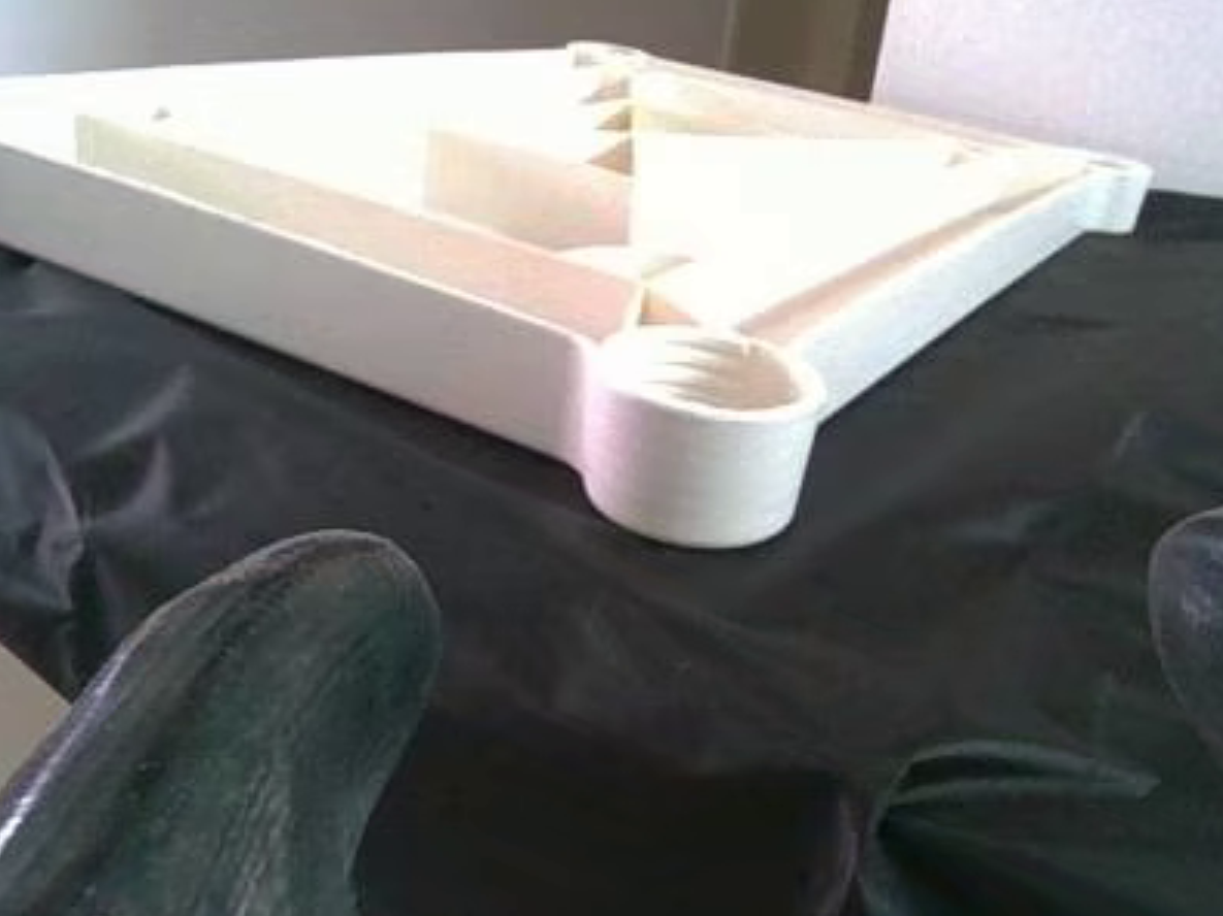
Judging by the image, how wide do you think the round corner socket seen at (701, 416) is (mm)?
48
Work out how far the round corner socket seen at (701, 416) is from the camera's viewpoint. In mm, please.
249
